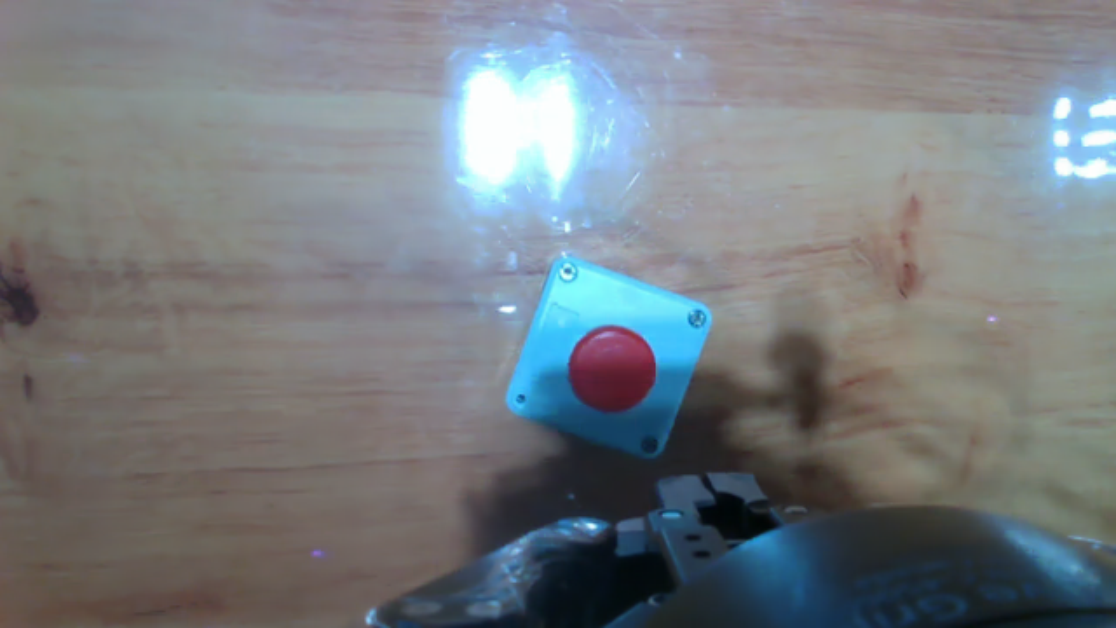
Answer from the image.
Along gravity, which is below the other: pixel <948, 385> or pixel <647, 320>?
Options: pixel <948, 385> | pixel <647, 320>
pixel <948, 385>
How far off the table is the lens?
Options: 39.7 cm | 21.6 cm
39.7 cm
